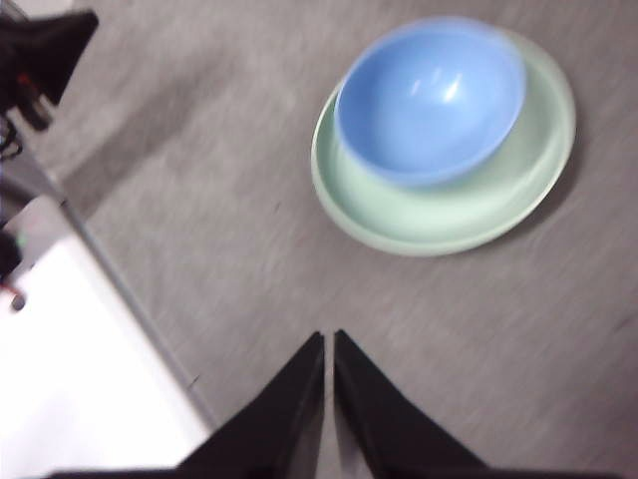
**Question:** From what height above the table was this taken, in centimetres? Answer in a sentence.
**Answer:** It's 33.3 cm up.

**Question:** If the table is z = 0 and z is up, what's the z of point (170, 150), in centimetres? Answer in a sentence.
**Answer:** Its height is 0.0 cm.

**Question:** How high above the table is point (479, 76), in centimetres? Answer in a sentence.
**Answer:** It's 3.1 cm up.

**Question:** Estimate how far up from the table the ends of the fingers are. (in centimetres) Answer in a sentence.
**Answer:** The drop is 21.4 cm.

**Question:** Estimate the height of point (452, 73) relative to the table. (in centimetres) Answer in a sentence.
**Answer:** It's 2.4 cm up.

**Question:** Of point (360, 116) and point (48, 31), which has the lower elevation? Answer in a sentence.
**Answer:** Point (360, 116) is lower.

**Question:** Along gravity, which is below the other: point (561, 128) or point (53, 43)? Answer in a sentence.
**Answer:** It's point (561, 128).

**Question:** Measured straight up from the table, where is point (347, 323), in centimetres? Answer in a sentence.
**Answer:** It's 0.0 cm up.

